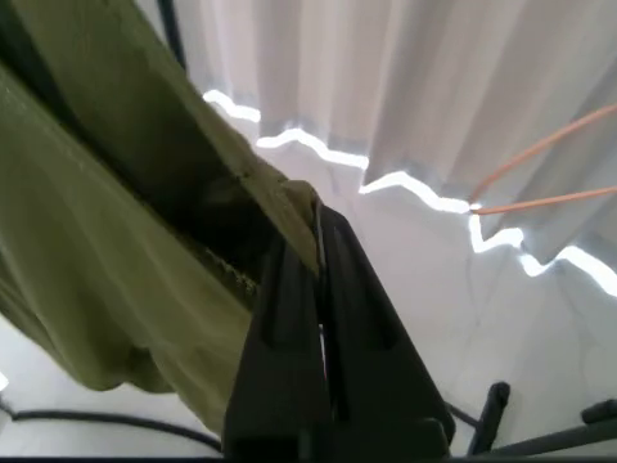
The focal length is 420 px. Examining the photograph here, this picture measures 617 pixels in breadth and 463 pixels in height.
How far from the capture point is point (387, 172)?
1408mm

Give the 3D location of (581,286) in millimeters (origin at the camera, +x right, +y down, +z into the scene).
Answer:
(766, 154, 1222)

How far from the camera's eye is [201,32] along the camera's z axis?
140.5 cm

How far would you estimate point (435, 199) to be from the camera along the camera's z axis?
138.5 centimetres

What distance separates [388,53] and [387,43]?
25 millimetres

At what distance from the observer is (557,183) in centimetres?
109.8

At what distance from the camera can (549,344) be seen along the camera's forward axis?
1.150 meters

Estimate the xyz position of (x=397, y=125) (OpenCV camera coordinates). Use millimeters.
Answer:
(261, -315, 1253)

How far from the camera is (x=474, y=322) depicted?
3.888 feet

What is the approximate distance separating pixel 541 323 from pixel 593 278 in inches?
8.14

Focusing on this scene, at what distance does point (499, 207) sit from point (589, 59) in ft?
1.547

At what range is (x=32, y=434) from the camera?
35.83 inches

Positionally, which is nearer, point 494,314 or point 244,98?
point 494,314

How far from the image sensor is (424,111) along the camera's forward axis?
1199mm

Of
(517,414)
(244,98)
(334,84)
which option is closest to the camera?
(517,414)

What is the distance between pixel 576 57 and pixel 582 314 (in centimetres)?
69.1

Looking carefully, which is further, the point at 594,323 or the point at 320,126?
the point at 320,126

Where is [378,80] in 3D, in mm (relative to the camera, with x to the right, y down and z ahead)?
(194, -426, 1185)

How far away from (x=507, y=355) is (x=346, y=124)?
82.8cm

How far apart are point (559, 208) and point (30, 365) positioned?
143.5 cm

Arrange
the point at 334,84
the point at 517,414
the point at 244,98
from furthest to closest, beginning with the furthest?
1. the point at 244,98
2. the point at 334,84
3. the point at 517,414

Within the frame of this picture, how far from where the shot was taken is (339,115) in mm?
1357
